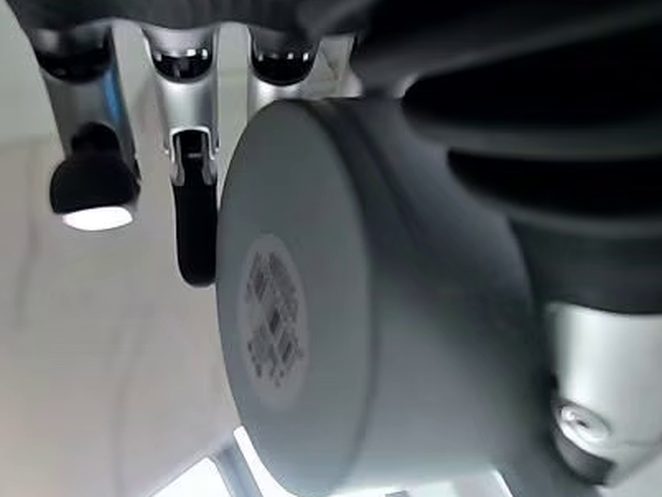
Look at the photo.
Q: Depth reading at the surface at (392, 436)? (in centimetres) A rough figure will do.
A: 8 centimeters
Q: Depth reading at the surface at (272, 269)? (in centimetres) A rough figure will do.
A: 10 centimeters
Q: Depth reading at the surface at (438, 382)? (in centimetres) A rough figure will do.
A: 8 centimeters
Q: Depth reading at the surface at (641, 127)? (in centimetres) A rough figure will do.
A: 5 centimeters
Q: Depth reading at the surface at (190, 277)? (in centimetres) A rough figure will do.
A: 15 centimeters
